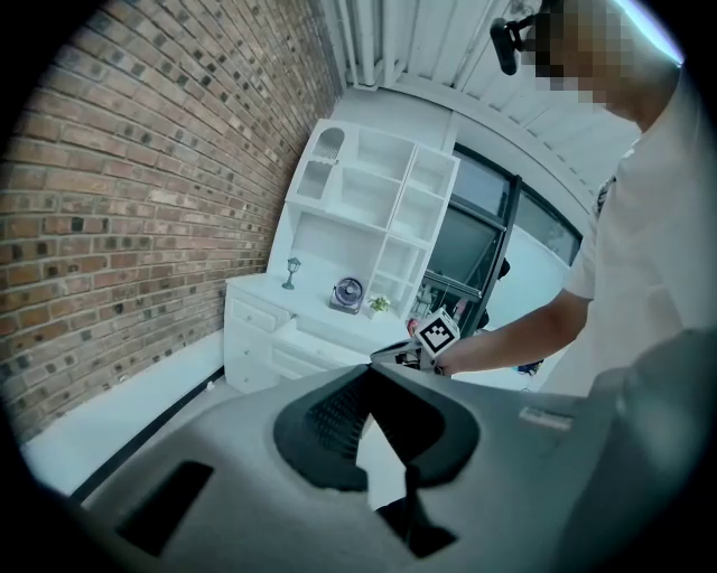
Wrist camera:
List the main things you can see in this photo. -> There is a brick wall, a white desk with shelves and drawers, a small fan, a lamp-shaped ornament, a green plant, a window, and a person in a white shirt.
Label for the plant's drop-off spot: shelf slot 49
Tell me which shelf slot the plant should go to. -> The plant should go to shelf slot 49.
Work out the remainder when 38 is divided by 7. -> The remainder is 3.
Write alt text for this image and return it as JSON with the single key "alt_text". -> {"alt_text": "Fisheye view of a white desk with a hutch beside a brick wall, with a person in a white shirt on the right."}
Quick one: depth of the desk at 263,319 (mm)? -> 754 mm
What's the distance from my viewpoint to the spot at 220,177 (mm)? -> 576 mm
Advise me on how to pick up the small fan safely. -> Make sure it is switched off, then grip it by its outer frame or base and keep clear of the blades.
